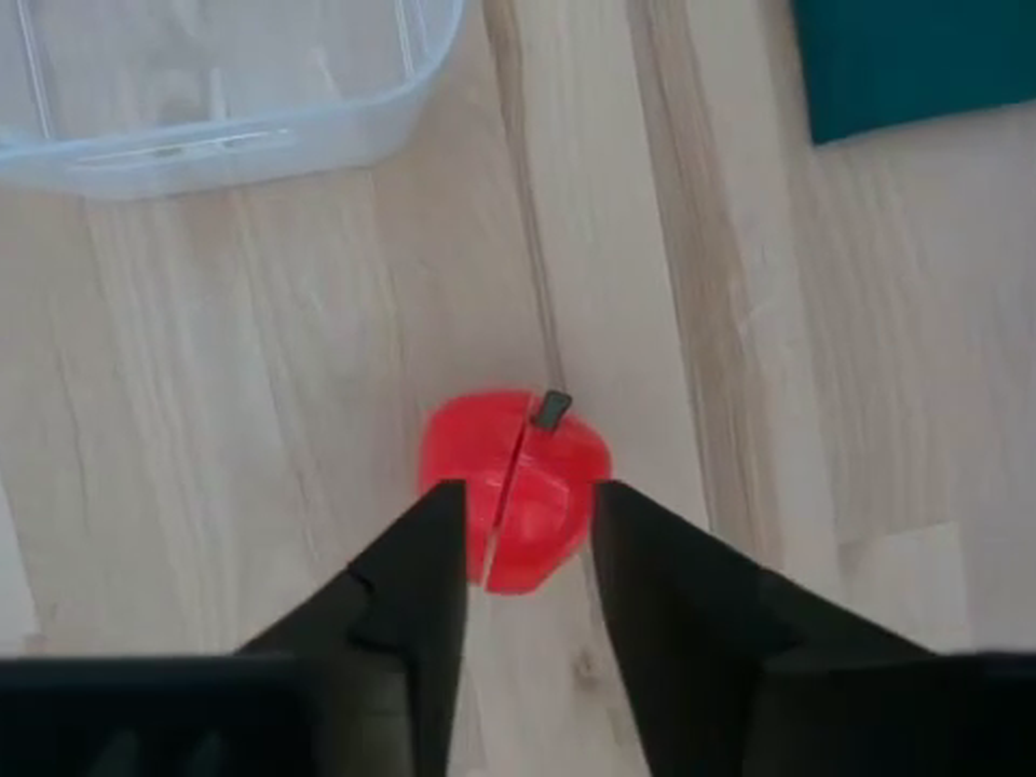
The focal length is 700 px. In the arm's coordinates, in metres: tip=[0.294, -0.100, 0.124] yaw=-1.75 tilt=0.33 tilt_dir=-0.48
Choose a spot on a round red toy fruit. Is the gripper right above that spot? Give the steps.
Round red toy fruit: at (516, 486)
Going straight down, the gripper lands at: (482, 456)
Offset right in the picture: about 0.008 m
Offset up in the picture: about -0.008 m
Picture right, in the arm's axes = (cos(yaw), sin(yaw)) = (cos(-1.75), sin(-1.75)) = (-0.178, -0.984)
Picture up, in the arm's axes = (-sin(yaw), cos(yaw)) = (0.984, -0.178)
Move = offset right * picture right + offset up * picture up = 0.008 * (-0.178, -0.984) + (-0.008) * (0.984, -0.178) = (-0.009, -0.006) m
New position = tip + move = (0.294, -0.100) + (-0.009, -0.006) = (0.285, -0.106) m
Length of the move = sqrt((-0.009)^2 + (-0.006)^2) = 0.011 m
Lined up (within 0.02 m)? 0.011 < 0.02, so yes
